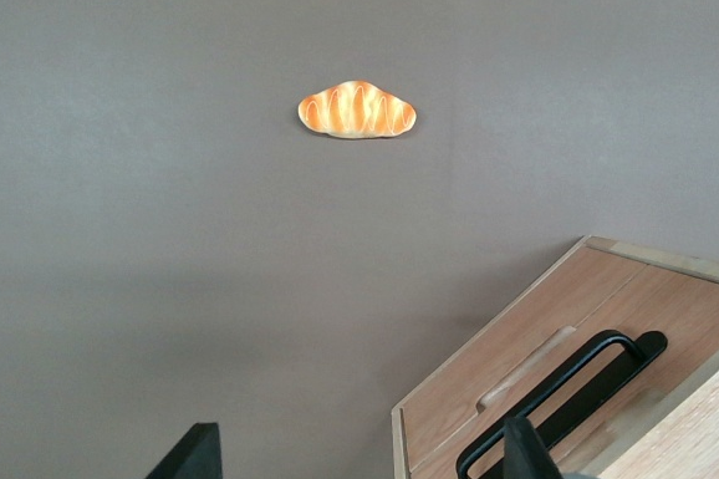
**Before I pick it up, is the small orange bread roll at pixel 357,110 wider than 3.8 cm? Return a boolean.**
true

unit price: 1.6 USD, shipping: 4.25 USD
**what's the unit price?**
1.6 USD

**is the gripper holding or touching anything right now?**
It doesn't look like it's holding anything; the space between the fingers looks empty.

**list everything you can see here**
A toy-like bread roll, a wooden box-like piece with a black bar handle, a grey surface, and dark gripper finger tips.

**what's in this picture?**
A gripper camera view of a plain grey surface with an orange and cream bread roll on it, and a wooden piece with a black handle at the lower right.

